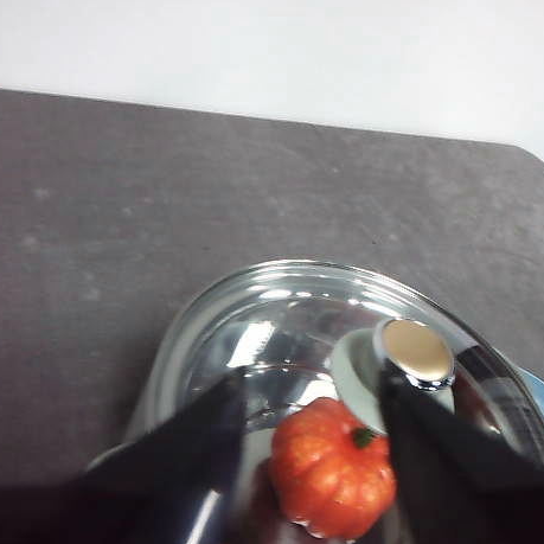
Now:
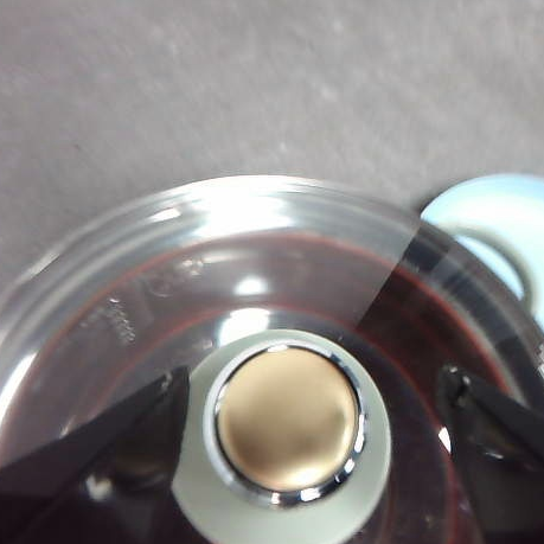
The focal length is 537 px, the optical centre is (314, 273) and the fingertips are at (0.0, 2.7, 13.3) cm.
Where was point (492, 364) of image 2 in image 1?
[487, 405]
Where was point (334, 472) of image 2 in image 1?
[446, 378]
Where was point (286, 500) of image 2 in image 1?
[423, 382]
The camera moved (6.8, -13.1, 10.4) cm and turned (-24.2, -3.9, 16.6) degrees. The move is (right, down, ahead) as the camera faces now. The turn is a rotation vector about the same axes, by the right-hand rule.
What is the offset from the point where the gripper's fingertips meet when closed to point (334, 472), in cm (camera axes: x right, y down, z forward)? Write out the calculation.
Match in image 1: (446, 378)
Lens distortion: small
Without the rotation = (446, 378) rotated by (24.2, 3.9, -16.6) degrees = (481, 100)
Parallax in y = 100 - 472 = -372 px
Pixels from centre = 100 - 273 = -173 px
Depth = (focal length · move down - pixels from centre · move ahead) / parallax = (537 · (-13.1) - (-173) · 10.4) / (-372) = (-7034.7 - (-1799.2)) / (-372) = -5235.5 / (-372) = 14.1 cm
Right of the camera = (x - centre x) · depth / focal length = (334 - 314) · 14.1 / 537 = 0.5 cm
Down from the camera = (y - centre y) · depth / focal length = (472 - 273) · 14.1 / 537 = 5.2 cm
Offset = (right, down, depth) - fingertips = (0.5, 5.2, 14.1) - (0.0, 2.7, 13.3) = (0.5, 2.5, 0.8) cm
Between the fingers? no
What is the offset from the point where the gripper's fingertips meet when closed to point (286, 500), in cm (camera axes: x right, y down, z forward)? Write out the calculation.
Match in image 1: (423, 382)
Lens distortion: small
Without the rotation = (423, 382) rotated by (24.2, 3.9, -16.6) degrees = (458, 112)
Parallax in y = 112 - 500 = -388 px
Pixels from centre = 112 - 273 = -161 px
Depth = (focal length · move down - pixels from centre · move ahead) / parallax = (537 · (-13.1) - (-161) · 10.4) / (-388) = (-7034.7 - (-1674.4)) / (-388) = -5360.3 / (-388) = 13.8 cm
Right of the camera = (x - centre x) · depth / focal length = (286 - 314) · 13.8 / 537 = -0.7 cm
Down from the camera = (y - centre y) · depth / focal length = (500 - 273) · 13.8 / 537 = 5.8 cm
Offset = (right, down, depth) - fingertips = (-0.7, 5.8, 13.8) - (0.0, 2.7, 13.3) = (-0.7, 3.1, 0.5) cm
Between the fingers? no
